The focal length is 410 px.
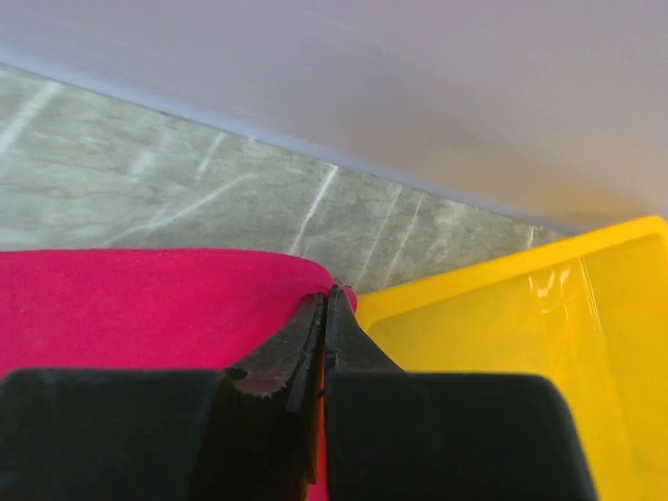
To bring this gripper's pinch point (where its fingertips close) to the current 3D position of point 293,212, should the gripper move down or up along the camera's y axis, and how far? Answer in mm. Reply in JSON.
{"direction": "up", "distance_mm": 39}

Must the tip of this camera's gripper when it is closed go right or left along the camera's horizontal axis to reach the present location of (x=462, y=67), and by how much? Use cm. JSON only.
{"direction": "right", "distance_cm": 5.4}

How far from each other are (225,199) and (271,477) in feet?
0.611

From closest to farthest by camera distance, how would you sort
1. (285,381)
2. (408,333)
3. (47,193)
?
1. (285,381)
2. (47,193)
3. (408,333)

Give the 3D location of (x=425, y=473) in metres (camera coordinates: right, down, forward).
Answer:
(0.006, 0.016, 0.029)

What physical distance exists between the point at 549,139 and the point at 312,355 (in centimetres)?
18.2

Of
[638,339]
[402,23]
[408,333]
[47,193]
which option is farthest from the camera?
[638,339]

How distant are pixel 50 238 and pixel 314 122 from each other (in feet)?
0.466

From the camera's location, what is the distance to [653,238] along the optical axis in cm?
26.9

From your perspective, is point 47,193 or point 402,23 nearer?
point 402,23

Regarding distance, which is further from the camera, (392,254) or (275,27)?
(392,254)

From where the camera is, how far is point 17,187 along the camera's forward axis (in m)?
0.189

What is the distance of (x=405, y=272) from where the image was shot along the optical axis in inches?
10.30

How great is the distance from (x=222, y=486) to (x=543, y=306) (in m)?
0.305

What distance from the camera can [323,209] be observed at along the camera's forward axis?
245mm

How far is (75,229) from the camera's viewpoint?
0.643 feet

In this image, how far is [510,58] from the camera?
6.15 inches

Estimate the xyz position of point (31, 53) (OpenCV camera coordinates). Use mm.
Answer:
(-148, -93, 194)

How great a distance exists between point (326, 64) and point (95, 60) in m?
0.113

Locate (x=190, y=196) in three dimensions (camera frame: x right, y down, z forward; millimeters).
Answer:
(-81, -27, 218)

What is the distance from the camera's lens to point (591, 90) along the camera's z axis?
6.57 inches

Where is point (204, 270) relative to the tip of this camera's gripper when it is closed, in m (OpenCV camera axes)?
(-0.065, -0.007, 0.059)

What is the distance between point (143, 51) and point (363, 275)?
0.161 meters

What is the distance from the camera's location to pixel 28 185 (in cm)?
19.1

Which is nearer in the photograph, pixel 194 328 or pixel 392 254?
pixel 194 328

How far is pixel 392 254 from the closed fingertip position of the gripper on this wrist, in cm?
11.7

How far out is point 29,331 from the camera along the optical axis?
181mm
